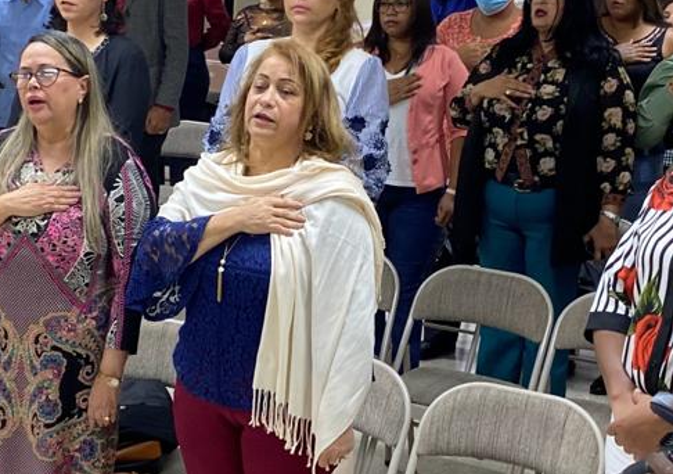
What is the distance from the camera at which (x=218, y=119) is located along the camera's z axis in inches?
126

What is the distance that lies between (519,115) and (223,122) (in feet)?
4.25

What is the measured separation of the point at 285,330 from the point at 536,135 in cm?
173

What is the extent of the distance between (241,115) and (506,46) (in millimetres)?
1702

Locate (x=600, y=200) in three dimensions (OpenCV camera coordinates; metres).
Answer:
(0.89, -0.12, 4.07)

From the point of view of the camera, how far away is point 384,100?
3739 mm

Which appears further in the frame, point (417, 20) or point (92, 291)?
point (417, 20)

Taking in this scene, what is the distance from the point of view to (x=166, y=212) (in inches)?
109

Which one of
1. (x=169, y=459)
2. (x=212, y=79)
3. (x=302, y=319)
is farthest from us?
(x=212, y=79)

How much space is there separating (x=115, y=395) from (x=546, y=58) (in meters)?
1.94

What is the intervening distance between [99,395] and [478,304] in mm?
1408

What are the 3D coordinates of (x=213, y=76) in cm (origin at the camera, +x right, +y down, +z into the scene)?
(-76, -100, 772)

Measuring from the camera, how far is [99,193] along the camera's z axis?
116 inches

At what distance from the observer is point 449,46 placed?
5046 millimetres

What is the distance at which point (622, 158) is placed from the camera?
4030mm

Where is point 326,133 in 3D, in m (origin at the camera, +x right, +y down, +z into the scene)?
(-0.02, -0.23, 2.74)

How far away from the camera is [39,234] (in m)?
2.91

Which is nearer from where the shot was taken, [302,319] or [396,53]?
[302,319]

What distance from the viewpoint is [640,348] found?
2.37 meters

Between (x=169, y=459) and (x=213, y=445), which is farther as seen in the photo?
(x=169, y=459)

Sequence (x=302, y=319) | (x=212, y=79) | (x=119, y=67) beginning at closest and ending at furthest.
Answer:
1. (x=302, y=319)
2. (x=119, y=67)
3. (x=212, y=79)

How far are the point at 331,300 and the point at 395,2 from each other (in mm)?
2125

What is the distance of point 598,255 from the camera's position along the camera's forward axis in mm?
4133
